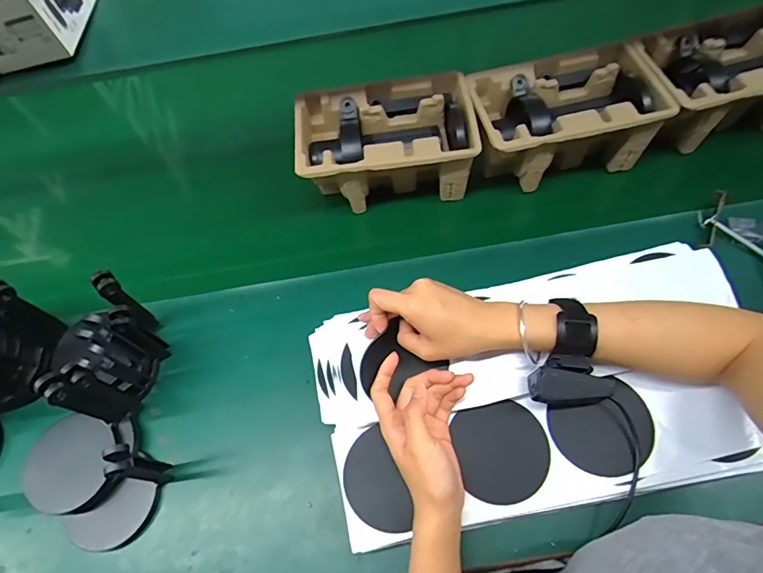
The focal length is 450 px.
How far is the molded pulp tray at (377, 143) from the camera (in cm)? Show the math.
Edge pixels: (294, 142), (481, 142)
Actual span: about 25.0 cm
Apparent span = 481 - 294 = 187 px
Depth = focal length * actual span / apparent span = 450 * 25.0 / 187 = 60.2 cm
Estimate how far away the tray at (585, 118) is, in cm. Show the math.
Edge pixels: (482, 150), (679, 108)
Actual span: about 26.4 cm
Apparent span = sqrt((679 - 482)^2 + (150 - 108)^2) = 201 px
Depth = focal length * actual span / apparent span = 450 * 26.4 / 201 = 59.1 cm
